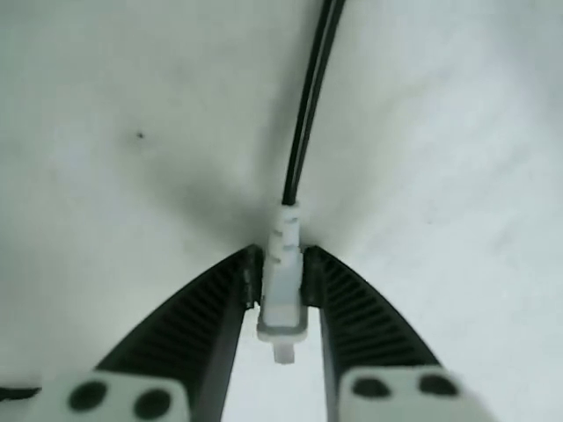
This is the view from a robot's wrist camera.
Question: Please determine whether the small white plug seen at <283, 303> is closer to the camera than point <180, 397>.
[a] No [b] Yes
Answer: a

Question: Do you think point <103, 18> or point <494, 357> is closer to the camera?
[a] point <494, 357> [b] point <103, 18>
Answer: b

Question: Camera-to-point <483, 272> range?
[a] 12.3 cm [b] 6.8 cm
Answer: a

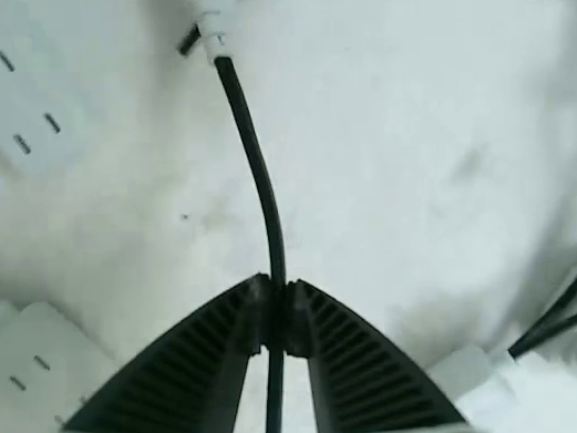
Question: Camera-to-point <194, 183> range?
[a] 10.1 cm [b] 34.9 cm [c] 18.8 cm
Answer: c

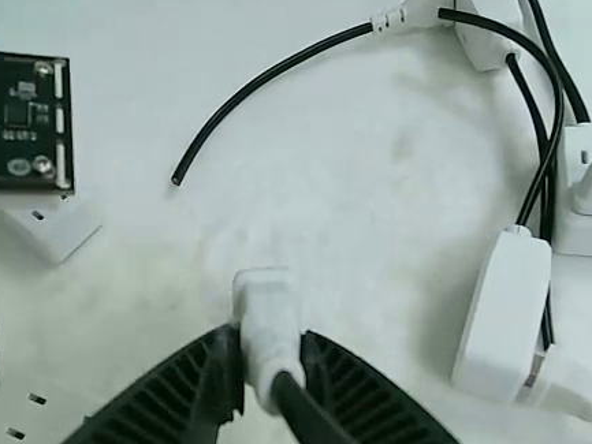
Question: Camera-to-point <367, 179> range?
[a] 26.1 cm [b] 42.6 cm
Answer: a

